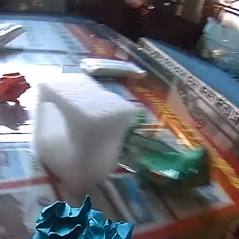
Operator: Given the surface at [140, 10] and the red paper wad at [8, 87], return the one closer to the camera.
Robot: the red paper wad at [8, 87]
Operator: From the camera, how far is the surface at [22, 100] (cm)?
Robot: about 35 cm
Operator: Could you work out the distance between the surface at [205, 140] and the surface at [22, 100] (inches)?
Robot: about 11 in
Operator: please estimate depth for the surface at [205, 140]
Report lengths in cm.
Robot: about 41 cm
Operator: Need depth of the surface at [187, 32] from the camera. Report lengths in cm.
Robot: about 174 cm
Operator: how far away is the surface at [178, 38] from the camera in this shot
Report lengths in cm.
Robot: about 174 cm
